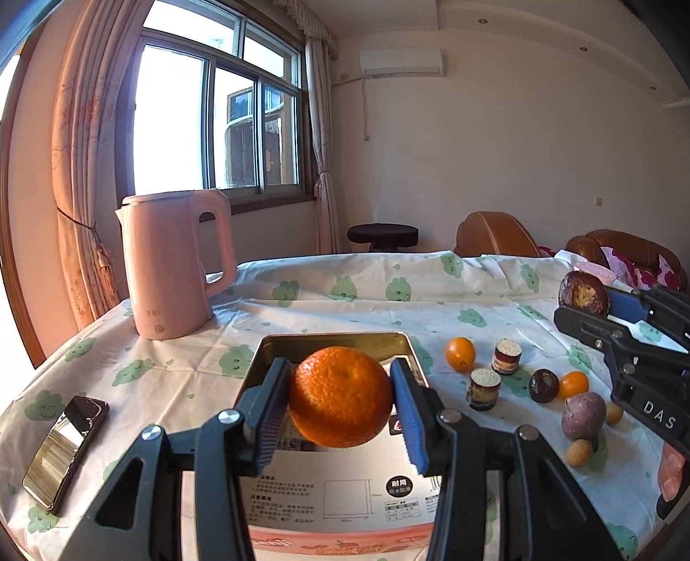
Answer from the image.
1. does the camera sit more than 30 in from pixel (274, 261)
No
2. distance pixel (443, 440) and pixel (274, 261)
18.5 in
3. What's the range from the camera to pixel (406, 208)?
98.4 in
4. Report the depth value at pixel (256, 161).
67.6 in
